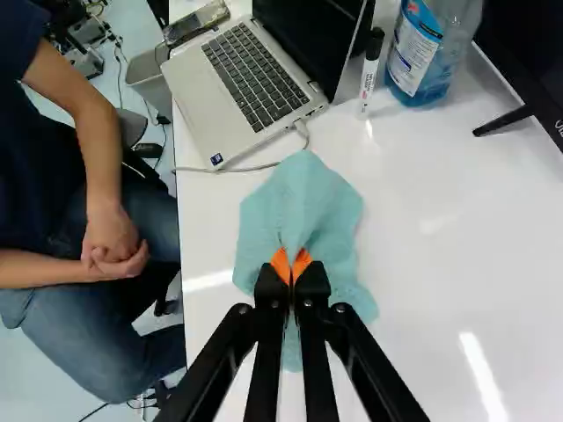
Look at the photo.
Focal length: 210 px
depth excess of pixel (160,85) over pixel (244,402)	93.7 cm
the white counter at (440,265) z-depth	24.3 cm
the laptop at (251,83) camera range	36.6 cm
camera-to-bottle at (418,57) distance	25.3 cm
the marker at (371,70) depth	25.0 cm
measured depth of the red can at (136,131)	not visible
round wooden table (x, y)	no round wooden table in view
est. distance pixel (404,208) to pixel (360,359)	22.2 cm
